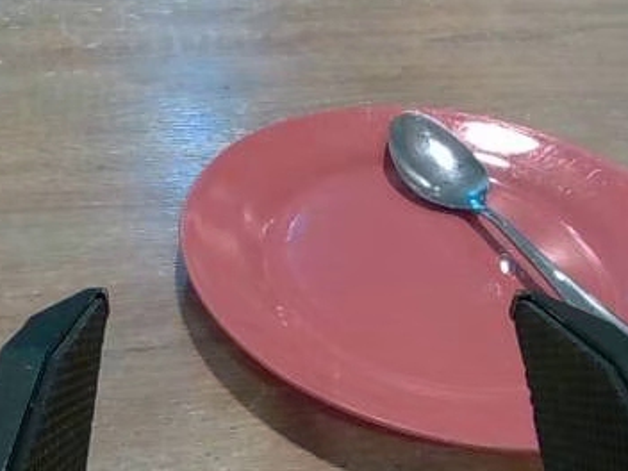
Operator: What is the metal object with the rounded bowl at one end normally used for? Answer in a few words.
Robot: eating or stirring food
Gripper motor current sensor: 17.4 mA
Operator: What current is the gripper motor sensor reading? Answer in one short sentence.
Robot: The gripper motor current sensor reads 17.4 mA.
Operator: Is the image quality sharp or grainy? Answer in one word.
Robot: Grainy
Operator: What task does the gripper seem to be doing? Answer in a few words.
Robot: picking up a spoon
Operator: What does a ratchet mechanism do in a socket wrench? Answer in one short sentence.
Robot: It lets the wrench turn a fastener in one direction while swinging back freely in the other.
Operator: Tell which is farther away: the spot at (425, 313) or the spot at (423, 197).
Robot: spot at (423, 197)
